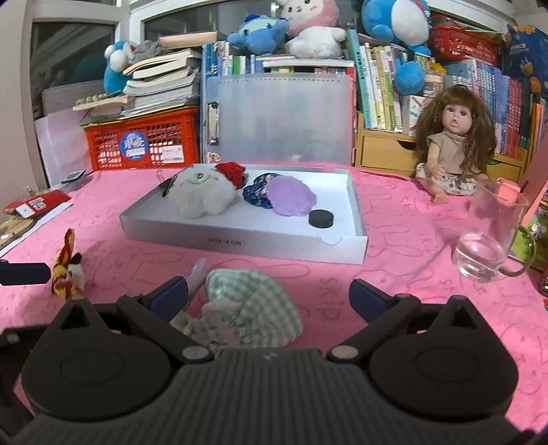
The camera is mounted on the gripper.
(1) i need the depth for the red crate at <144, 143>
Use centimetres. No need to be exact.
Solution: about 59 cm
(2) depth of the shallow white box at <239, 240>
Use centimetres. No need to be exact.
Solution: about 26 cm
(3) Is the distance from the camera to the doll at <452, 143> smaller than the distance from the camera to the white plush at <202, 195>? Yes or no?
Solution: no
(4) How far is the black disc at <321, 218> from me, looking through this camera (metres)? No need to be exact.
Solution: about 0.32 m
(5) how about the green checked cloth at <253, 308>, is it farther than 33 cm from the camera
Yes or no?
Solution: no
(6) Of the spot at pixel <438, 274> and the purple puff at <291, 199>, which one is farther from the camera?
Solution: the purple puff at <291, 199>
